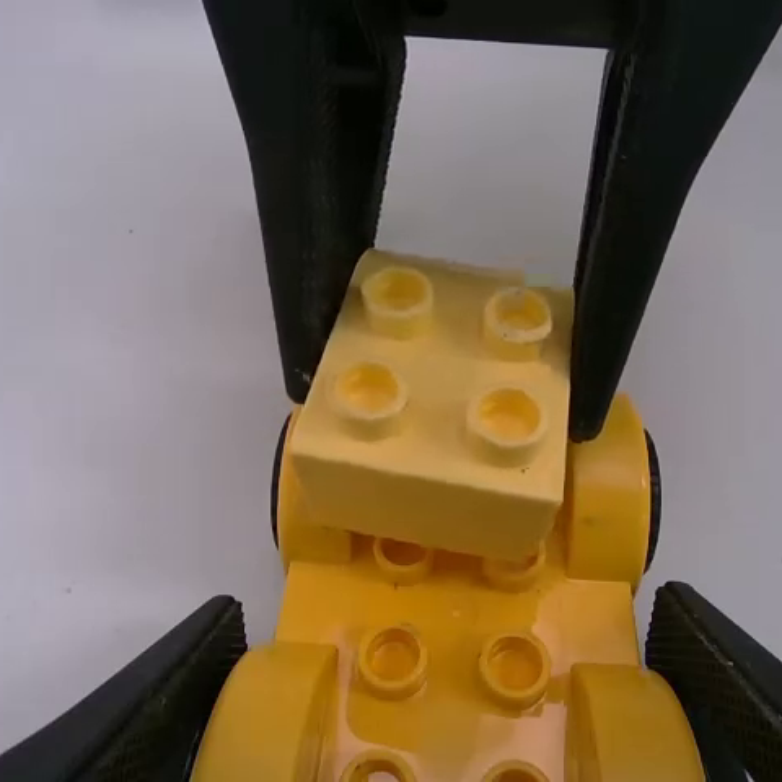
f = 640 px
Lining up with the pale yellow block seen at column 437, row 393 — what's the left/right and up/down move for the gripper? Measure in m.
Left: 0.000 m; up: 0.038 m.
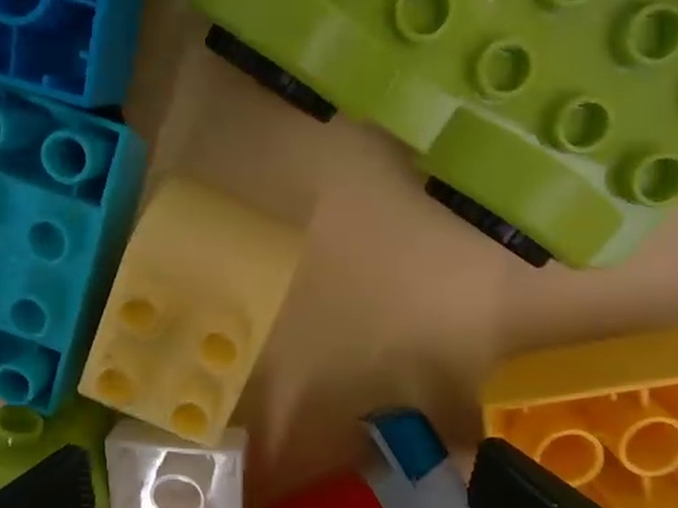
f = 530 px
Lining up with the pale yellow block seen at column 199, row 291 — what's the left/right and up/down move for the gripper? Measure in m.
Left: 0.016 m; up: 0.024 m.
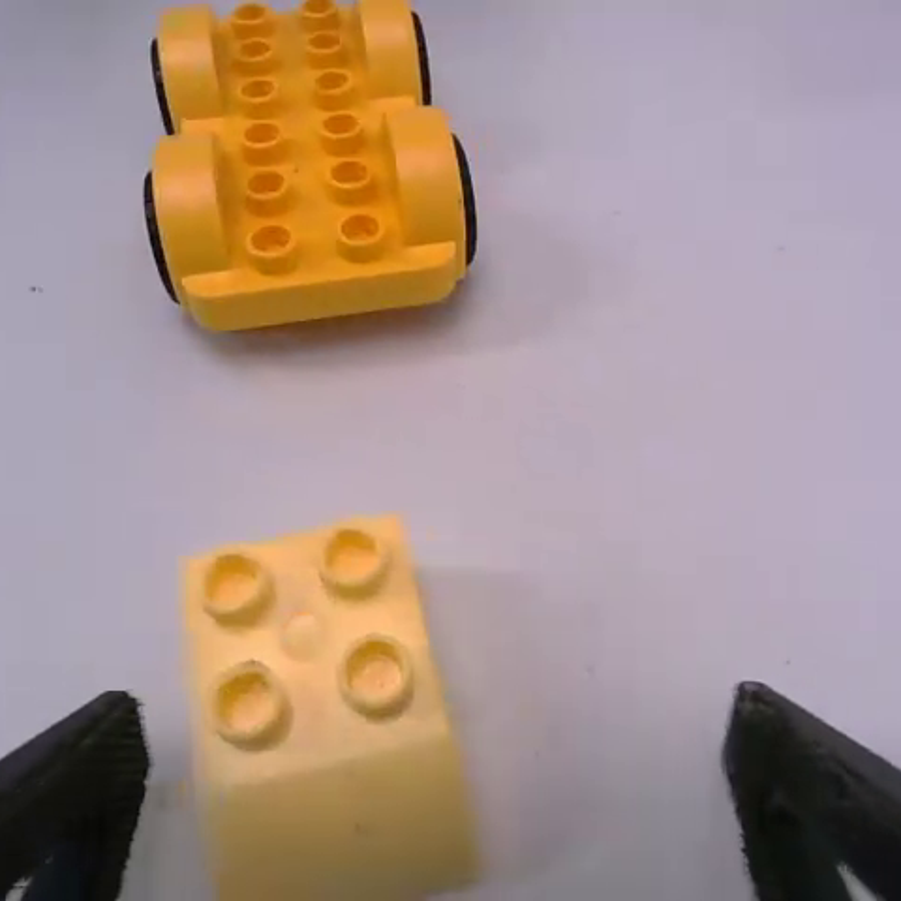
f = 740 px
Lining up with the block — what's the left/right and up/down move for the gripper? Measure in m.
Left: 0.014 m; up: 0.006 m.
